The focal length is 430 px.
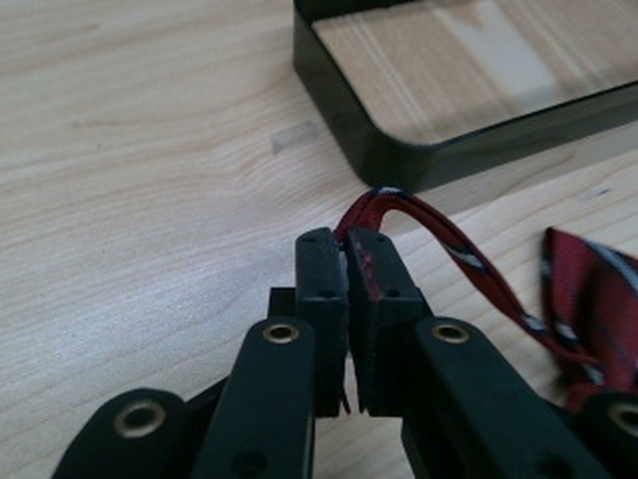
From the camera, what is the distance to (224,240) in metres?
0.152

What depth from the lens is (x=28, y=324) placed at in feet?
0.425

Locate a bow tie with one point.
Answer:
(637,324)

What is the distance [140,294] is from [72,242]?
0.032 m

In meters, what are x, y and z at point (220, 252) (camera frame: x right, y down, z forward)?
(-0.035, 0.005, 0.150)

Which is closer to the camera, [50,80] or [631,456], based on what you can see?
[631,456]

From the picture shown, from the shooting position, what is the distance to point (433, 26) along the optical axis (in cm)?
20.7

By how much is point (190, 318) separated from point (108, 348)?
26mm

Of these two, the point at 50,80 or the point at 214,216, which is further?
the point at 50,80

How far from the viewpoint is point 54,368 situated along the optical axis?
0.125 meters

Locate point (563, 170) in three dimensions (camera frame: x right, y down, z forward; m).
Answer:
(0.103, -0.029, 0.188)

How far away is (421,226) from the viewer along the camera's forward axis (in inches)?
6.50

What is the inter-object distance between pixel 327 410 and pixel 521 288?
10.5cm

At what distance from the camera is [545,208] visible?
0.176 m

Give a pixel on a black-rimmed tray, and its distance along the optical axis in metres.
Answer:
[393, 150], 0.148 metres

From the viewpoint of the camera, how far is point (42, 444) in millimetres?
115

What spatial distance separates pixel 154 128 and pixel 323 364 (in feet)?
0.434

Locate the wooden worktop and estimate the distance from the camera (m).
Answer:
(74, 180), 0.155 m

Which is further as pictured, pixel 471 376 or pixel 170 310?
pixel 170 310

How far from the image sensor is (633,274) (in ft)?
0.487
